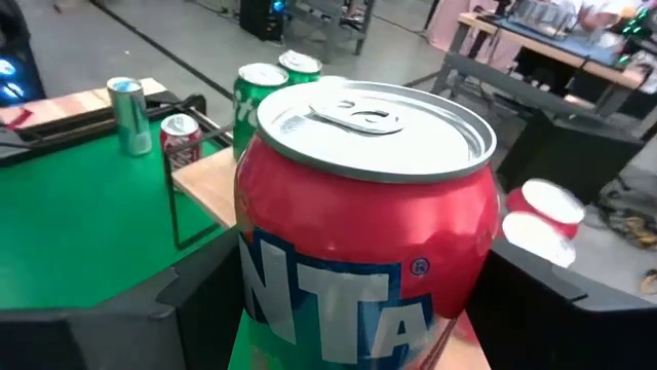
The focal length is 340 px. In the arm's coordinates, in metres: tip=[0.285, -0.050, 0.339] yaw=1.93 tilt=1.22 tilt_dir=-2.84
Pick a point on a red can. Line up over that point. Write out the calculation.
Red can: at (365, 194)
Going straight down, the gripper lands at: (358, 238)
Offset right in the picture ~ -0.010 m (measured in the arm's xy plane; from this camera angle, the point appears right of the landing spot)
Offset up in the picture ~ -0.024 m (measured in the arm's xy plane; from this camera angle, the point appears above the landing spot)
Picture right, in the arm's axes = (cos(yaw), sin(yaw)) = (cos(1.93), sin(1.93)) = (-0.352, 0.936)
Picture up, in the arm's axes = (-sin(yaw), cos(yaw)) = (-0.936, -0.352)
Move = offset right * picture right + offset up * picture up = -0.010 * (-0.352, 0.936) + (-0.024) * (-0.936, -0.352) = (0.026, -0.001) m
Target = tip + move = (0.285, -0.050) + (0.026, -0.001) = (0.311, -0.051) m
Length of the move = sqrt(0.026**2 + (-0.001)**2) = 0.026 m
Lined up already (within 0.02 m)? 0.026 >= 0.02, so no
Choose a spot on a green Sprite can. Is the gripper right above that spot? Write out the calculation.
Green Sprite can: at (302, 66)
Going straight down, the gripper lands at: (358, 238)
Offset right in the picture ~ -0.030 m
Offset up in the picture ~ 0.339 m
Picture right, in the arm's axes = (cos(yaw), sin(yaw)) = (cos(1.93), sin(1.93)) = (-0.352, 0.936)
Picture up, in the arm's axes = (-sin(yaw), cos(yaw)) = (-0.936, -0.352)
Move = offset right * picture right + offset up * picture up = -0.030 * (-0.352, 0.936) + 0.339 * (-0.936, -0.352) = (-0.307, -0.147) m
Target = tip + move = (0.285, -0.050) + (-0.307, -0.147) = (-0.022, -0.197) m
Length of the move = sqrt((-0.307)**2 + (-0.147)**2) = 0.340 m
Lined up (within 0.02 m)? 0.340 >= 0.02, so no
